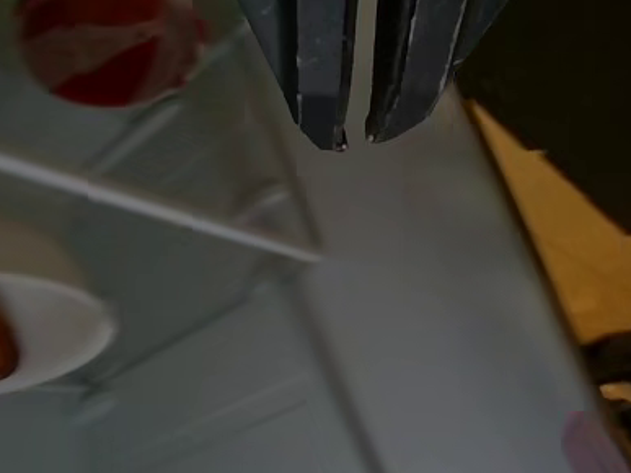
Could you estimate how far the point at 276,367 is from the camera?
about 36.5 cm

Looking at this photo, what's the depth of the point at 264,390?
about 36.7 cm

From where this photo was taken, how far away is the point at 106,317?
about 26.5 cm

